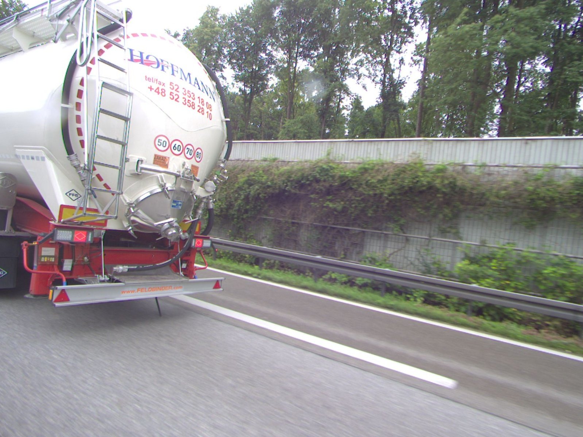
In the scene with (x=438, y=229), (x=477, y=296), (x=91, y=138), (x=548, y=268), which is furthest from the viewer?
(x=438, y=229)

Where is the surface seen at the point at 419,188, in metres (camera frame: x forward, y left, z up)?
(9.66, -3.49, 0.80)

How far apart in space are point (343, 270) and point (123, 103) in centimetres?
674

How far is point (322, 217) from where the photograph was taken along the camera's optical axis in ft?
38.4

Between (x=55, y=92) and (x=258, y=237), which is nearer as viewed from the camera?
(x=55, y=92)

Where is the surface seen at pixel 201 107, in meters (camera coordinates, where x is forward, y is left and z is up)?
(3.91, 0.96, 1.14)

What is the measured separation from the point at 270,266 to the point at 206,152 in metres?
9.23

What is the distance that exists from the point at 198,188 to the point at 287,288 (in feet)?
16.9

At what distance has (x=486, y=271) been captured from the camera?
28.4 feet

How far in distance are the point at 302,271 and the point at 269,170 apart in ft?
11.9

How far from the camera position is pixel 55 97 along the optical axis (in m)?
3.85

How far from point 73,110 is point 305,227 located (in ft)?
30.2

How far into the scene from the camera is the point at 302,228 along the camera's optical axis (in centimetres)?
1264

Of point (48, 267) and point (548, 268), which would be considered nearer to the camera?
point (48, 267)

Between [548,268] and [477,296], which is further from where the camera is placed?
[548,268]

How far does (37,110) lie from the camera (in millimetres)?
4110

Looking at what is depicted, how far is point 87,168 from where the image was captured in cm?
380

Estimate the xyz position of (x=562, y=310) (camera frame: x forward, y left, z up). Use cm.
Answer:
(663, -518, -168)

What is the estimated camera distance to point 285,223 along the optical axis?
12.5m

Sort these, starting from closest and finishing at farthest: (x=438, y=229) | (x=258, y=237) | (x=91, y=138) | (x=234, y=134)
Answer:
(x=91, y=138), (x=234, y=134), (x=438, y=229), (x=258, y=237)

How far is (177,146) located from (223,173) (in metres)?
0.55

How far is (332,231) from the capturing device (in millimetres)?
11800

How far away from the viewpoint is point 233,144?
4.34 metres
